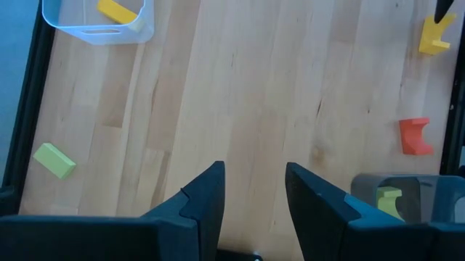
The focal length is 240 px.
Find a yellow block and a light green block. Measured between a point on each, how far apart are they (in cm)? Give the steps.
Yellow block: pixel (433, 46), depth ≈ 39.5 cm
Light green block: pixel (49, 156), depth ≈ 38.7 cm
Offset in the image plane ≈ 67.2 cm
Depth offset = 39.5 - 38.7 = 0.8 cm
Distance = √(offset in the image plane² + depth offset²) = √(67.2² + 0.8²) = 67.2 cm
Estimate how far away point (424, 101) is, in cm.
41.6
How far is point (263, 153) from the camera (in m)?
0.407
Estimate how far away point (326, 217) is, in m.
0.067
